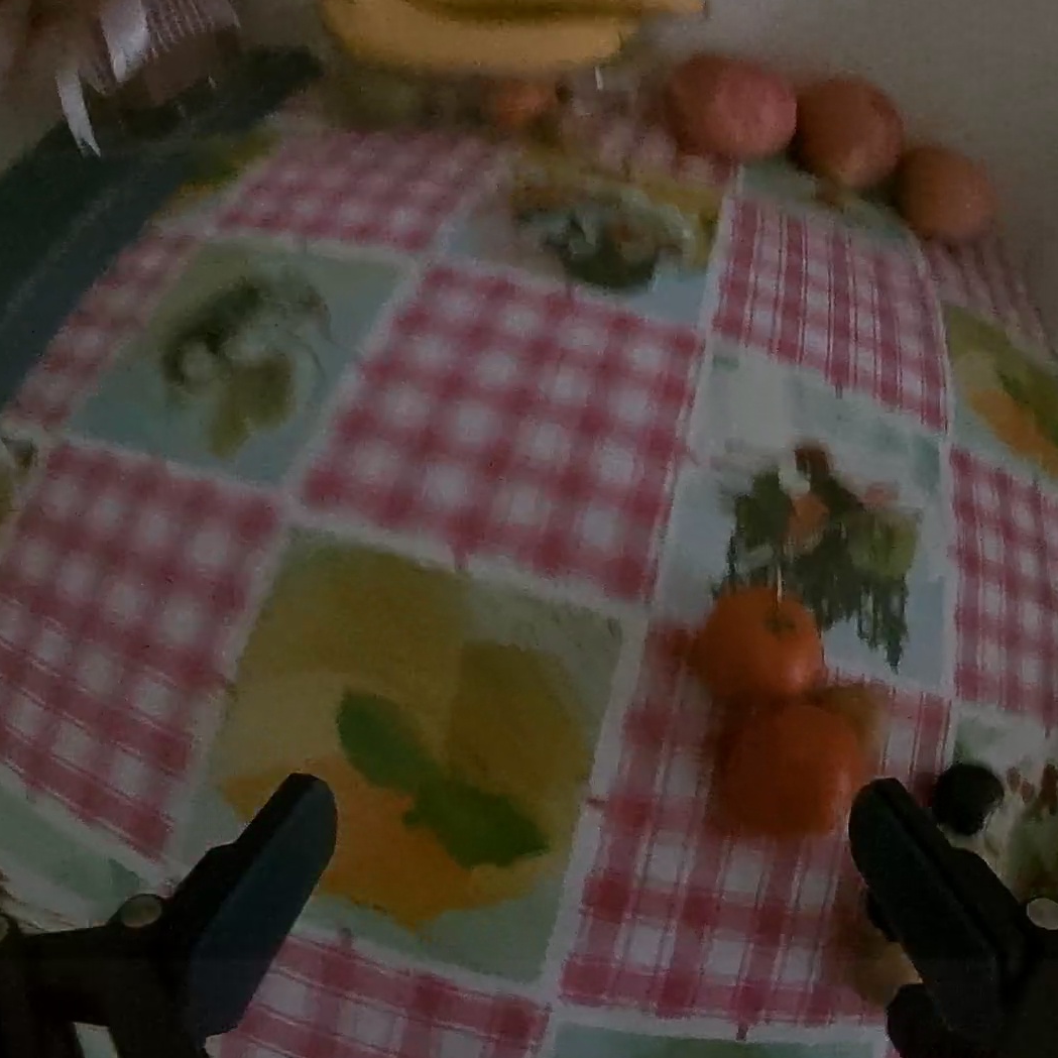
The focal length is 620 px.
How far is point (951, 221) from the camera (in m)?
0.294
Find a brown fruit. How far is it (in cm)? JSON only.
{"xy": [943, 194], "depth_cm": 28.3}
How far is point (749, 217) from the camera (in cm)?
27.9
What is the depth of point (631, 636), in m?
0.195
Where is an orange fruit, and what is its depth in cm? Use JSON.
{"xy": [758, 644], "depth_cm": 16.8}
